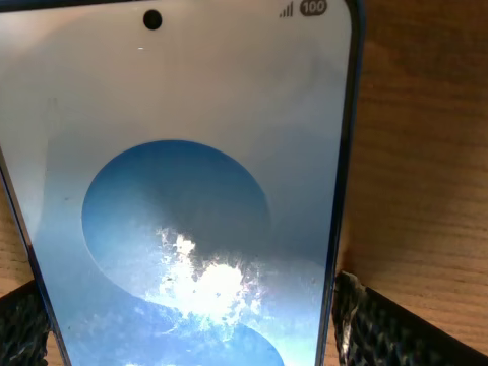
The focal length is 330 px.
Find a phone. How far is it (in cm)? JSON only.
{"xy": [166, 106], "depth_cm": 7.0}
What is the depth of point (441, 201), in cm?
8.1
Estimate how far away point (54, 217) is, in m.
0.080
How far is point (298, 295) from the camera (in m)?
0.088
